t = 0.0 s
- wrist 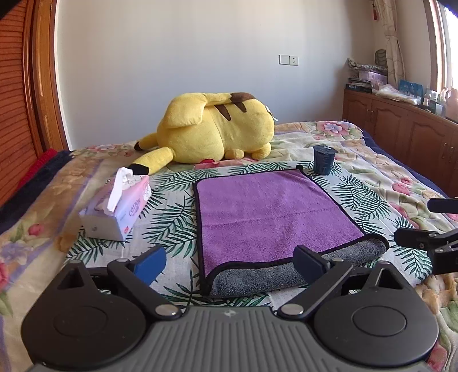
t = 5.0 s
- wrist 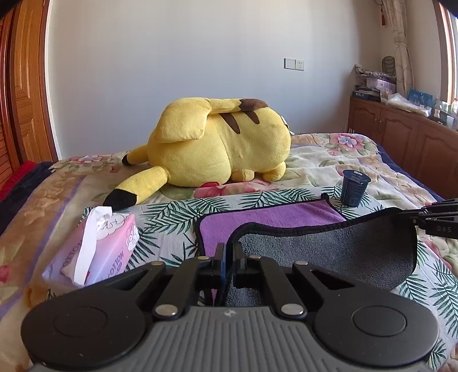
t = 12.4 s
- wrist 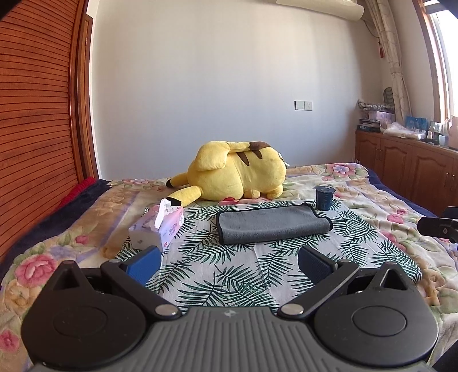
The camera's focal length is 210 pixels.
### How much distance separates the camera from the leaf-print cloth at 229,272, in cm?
The leaf-print cloth at 229,272 has a depth from the camera of 39.3 cm.

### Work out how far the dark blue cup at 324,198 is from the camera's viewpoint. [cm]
The dark blue cup at 324,198 has a depth from the camera of 62.6 cm.

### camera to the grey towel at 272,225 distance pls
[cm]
From the lens, the grey towel at 272,225 is about 54.4 cm away.

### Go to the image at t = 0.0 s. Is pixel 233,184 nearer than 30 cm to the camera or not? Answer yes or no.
No

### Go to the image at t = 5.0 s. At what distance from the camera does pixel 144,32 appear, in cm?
The camera's distance to pixel 144,32 comes out to 102.3 cm.

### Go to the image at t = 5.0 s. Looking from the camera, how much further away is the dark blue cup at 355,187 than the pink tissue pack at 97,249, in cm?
The front-to-back separation from the pink tissue pack at 97,249 back to the dark blue cup at 355,187 is 16.9 cm.

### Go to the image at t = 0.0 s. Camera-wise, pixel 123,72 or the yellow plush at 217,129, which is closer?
Of pixel 123,72 and the yellow plush at 217,129, the one in front from the camera's view is the yellow plush at 217,129.

